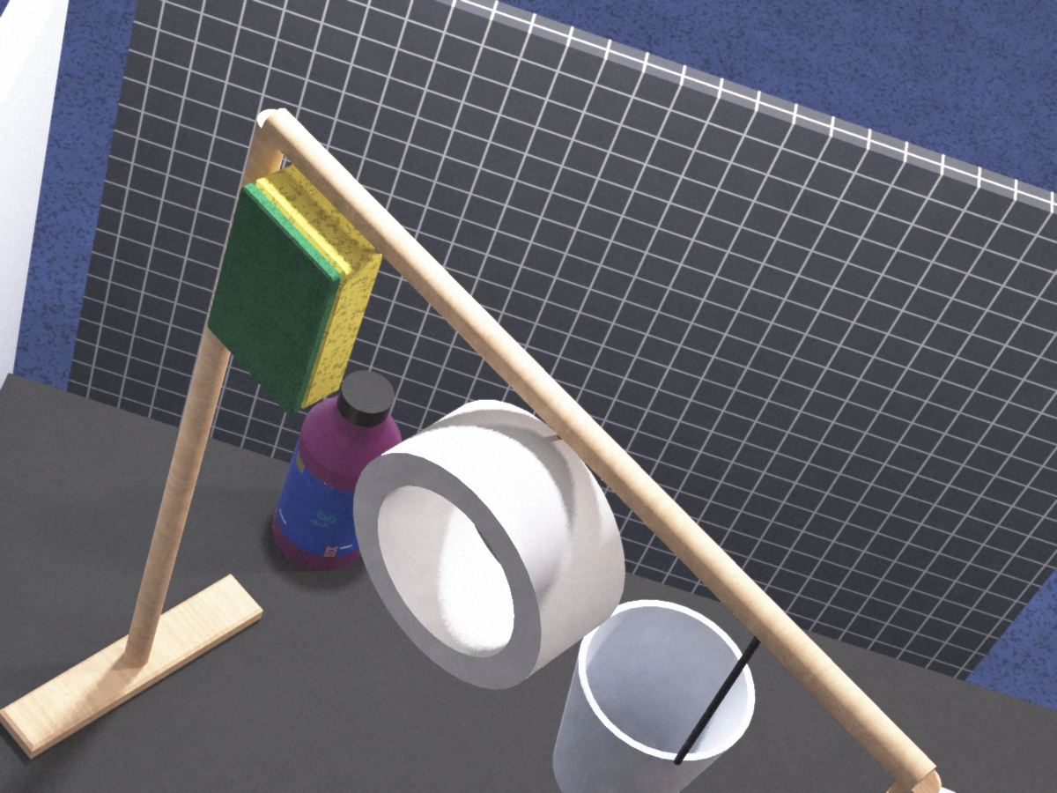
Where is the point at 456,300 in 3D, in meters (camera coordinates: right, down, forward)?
(-0.028, -0.037, 0.856)

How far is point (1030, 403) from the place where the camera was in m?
1.578

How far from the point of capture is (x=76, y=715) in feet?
3.874

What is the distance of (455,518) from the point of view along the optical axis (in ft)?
2.993

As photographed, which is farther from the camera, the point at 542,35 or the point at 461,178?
the point at 461,178

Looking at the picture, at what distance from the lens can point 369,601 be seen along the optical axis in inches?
50.90

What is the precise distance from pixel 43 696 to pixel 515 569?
452 millimetres

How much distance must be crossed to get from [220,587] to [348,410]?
0.137m

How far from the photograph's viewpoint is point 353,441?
47.97 inches

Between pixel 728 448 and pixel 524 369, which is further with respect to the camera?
pixel 728 448

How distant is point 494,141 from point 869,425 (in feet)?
1.201

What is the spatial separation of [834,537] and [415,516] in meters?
0.884

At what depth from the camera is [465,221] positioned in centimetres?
154.7

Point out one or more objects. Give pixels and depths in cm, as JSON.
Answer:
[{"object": "sponge", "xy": [292, 289], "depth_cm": 89.1}]

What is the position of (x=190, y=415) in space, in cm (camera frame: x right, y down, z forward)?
(-16.0, 0.9, 103.8)

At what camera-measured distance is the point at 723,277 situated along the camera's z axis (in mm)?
1542

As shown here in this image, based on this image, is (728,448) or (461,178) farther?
(728,448)

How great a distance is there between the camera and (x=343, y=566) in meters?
1.301
